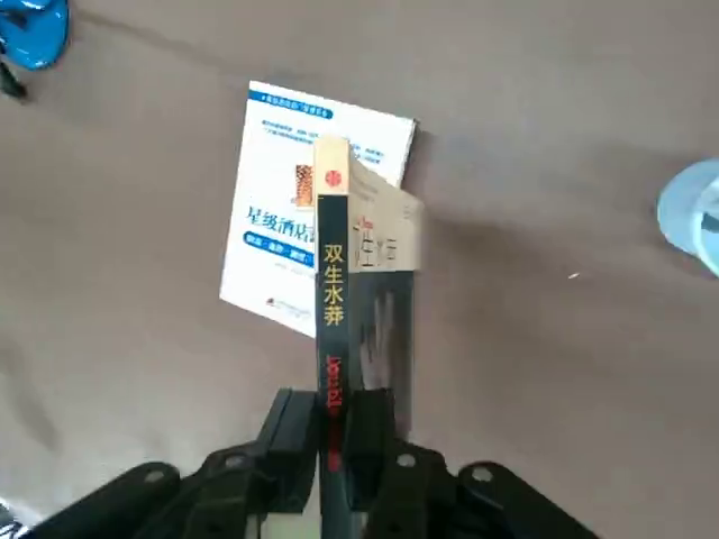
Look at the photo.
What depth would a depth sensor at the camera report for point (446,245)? 0.446 metres
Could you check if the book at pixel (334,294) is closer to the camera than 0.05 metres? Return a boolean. false
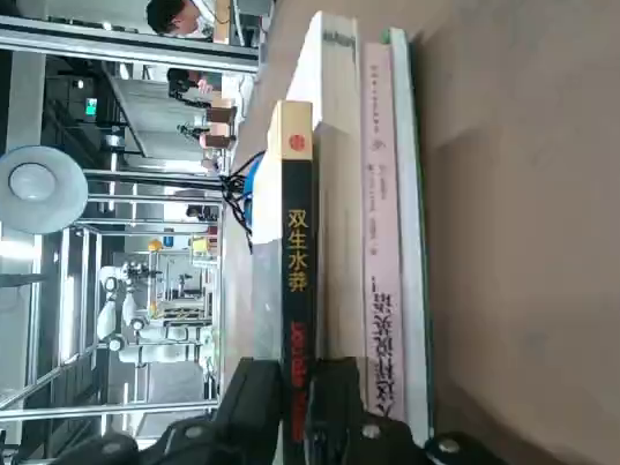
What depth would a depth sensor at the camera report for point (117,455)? 0.093 metres
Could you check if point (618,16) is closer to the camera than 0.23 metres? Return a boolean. true
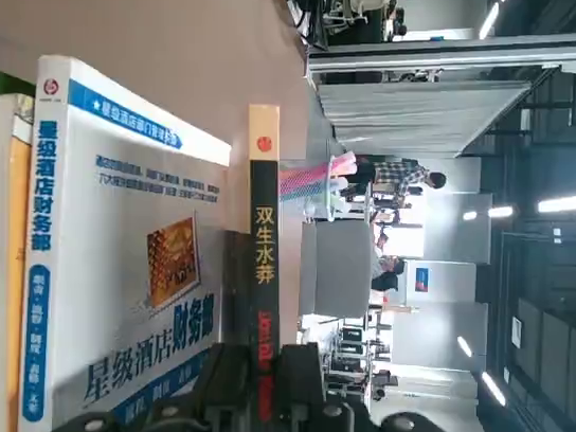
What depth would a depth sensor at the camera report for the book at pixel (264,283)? 0.129 metres
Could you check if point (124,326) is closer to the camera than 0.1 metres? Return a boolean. false
